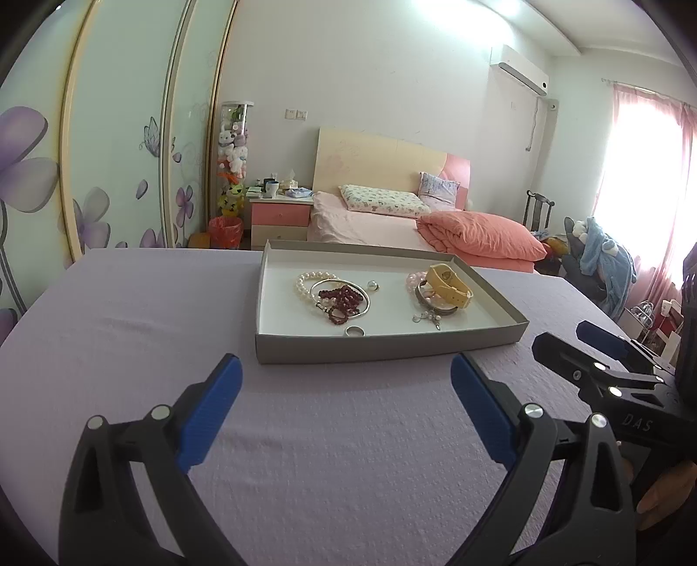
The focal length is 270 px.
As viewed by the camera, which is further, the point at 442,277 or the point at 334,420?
the point at 442,277

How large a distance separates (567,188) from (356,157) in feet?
7.724

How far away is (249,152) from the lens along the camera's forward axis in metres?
1.893

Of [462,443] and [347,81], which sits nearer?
[462,443]

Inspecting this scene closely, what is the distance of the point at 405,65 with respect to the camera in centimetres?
172.7

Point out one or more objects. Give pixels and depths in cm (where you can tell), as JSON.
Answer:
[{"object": "shallow grey tray", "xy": [384, 348], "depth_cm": 24.1}, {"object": "pink nightstand", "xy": [281, 215], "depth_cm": 188.3}, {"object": "dark red bead string", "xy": [342, 298]}, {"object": "small charm", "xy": [429, 317], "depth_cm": 32.7}, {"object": "lilac cloth", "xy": [130, 330], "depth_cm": 21.3}, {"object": "pearl bracelet", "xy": [307, 276]}]

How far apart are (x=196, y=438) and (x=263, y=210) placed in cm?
195.2

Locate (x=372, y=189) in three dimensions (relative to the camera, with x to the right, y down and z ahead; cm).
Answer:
(20.4, -76.9, 207.9)

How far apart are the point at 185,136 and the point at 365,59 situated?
1.562 m

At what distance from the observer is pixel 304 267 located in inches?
15.11

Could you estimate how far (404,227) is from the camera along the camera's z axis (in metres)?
1.720

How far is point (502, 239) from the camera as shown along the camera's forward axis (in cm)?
127.1

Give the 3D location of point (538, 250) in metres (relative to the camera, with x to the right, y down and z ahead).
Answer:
(1.152, -0.204, 1.311)

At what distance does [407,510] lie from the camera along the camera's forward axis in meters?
0.127

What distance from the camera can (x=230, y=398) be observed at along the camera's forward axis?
0.094m

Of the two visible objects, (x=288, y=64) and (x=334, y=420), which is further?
(x=288, y=64)

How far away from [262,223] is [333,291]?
173.4 centimetres

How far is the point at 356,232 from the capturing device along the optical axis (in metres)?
1.491
